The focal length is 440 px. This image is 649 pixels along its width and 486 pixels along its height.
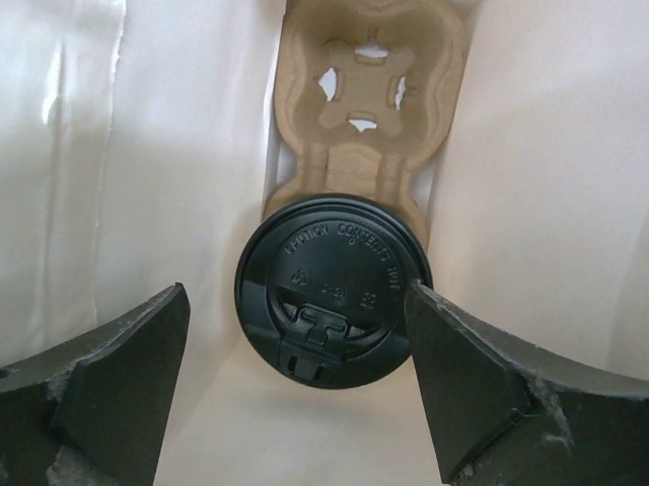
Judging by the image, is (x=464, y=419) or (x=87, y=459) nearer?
(x=87, y=459)

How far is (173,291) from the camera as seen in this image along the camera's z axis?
0.439 feet

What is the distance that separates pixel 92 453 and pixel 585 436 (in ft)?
0.27

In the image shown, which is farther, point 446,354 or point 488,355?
point 446,354

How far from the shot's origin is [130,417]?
9.7 cm

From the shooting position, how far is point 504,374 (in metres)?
0.08

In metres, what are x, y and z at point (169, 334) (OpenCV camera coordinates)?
(-0.045, 0.027, 0.126)

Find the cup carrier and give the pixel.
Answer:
(370,101)

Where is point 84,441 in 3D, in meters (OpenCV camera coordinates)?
(-0.043, 0.036, 0.076)

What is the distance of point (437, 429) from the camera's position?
0.383ft

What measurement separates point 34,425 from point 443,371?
8.8 cm

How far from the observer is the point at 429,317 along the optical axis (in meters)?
0.12

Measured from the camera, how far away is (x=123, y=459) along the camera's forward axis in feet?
0.30

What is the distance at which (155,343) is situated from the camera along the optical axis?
0.11 metres

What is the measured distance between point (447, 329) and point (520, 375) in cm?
3.3

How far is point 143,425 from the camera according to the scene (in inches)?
4.10

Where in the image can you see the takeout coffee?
(330, 290)

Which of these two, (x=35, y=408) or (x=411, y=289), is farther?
(x=411, y=289)

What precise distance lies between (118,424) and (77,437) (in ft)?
0.06
